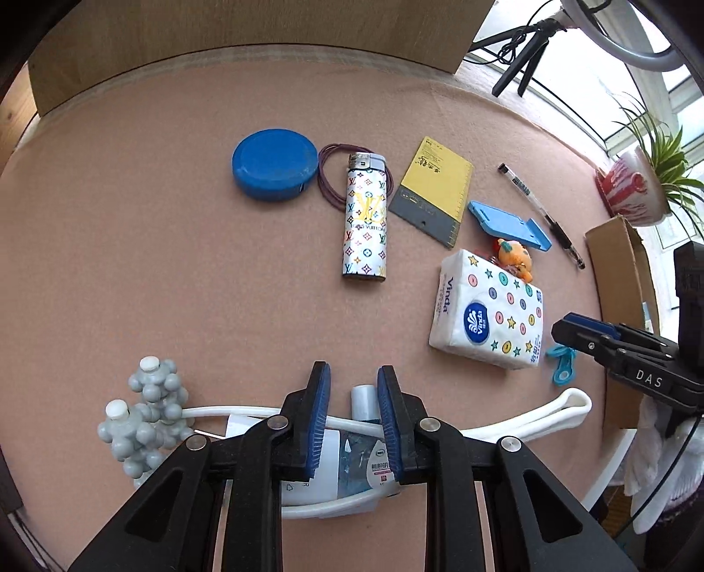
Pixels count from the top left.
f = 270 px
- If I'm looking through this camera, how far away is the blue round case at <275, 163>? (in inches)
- about 5.1 inches
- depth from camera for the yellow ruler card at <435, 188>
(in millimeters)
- about 173 millimeters
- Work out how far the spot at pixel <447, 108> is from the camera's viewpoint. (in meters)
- about 0.213 meters
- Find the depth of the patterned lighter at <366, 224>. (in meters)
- about 0.138 meters
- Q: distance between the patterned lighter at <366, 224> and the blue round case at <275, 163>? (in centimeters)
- about 6.1 centimeters
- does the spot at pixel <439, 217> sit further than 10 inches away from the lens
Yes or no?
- no
